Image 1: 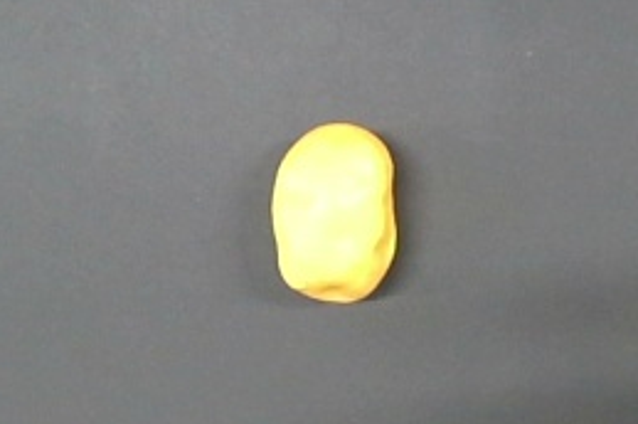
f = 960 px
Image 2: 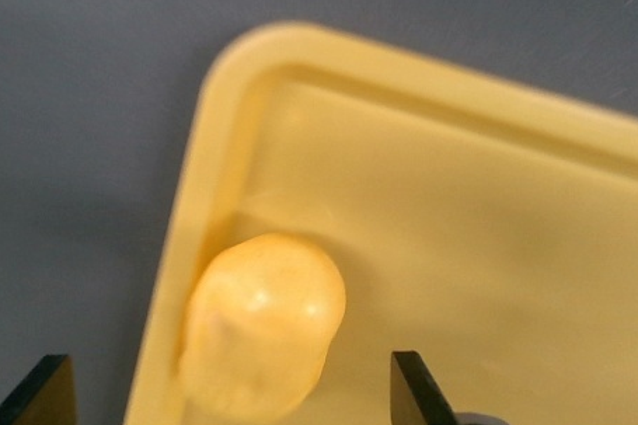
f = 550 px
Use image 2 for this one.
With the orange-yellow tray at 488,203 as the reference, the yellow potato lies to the left in the picture.
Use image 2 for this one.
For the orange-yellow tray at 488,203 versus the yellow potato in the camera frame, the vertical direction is up.
